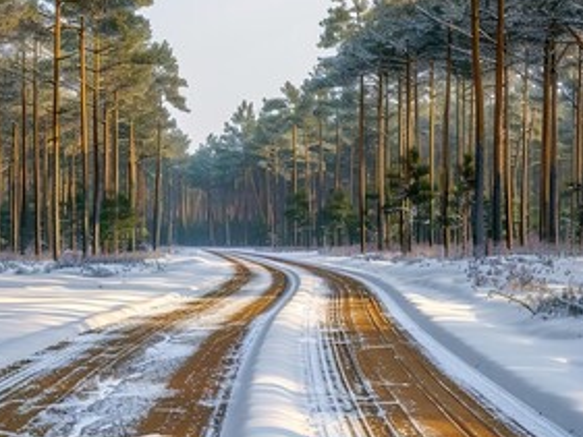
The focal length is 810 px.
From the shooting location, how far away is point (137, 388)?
7174 millimetres

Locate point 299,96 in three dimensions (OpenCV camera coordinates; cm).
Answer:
(74, -1159, 7645)

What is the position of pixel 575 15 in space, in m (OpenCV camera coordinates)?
(10.41, -7.47, 30.20)

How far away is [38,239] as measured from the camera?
3789 centimetres

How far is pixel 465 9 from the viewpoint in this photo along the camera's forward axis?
3023 cm

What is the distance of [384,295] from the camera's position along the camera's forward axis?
62.4 ft

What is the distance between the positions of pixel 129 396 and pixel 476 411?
9.32 ft

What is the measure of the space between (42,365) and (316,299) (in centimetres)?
956

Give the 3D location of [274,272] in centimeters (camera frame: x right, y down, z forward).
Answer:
(-64, 201, 3014)

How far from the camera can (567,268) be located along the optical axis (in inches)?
760

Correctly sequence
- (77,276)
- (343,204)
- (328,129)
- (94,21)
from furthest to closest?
(328,129)
(343,204)
(94,21)
(77,276)

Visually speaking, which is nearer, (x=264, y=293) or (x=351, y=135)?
(x=264, y=293)

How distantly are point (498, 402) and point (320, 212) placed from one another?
73112mm

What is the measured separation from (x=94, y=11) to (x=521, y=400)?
31.9 metres

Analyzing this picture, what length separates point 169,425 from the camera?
18.9 ft

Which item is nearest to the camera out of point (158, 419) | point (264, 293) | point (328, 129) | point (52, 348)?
point (158, 419)

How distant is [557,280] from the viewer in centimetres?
1738

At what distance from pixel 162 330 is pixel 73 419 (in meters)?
5.79

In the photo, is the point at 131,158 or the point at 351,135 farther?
the point at 351,135

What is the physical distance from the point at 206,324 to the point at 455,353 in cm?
430

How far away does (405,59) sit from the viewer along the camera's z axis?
129ft

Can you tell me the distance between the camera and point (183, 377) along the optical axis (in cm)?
771
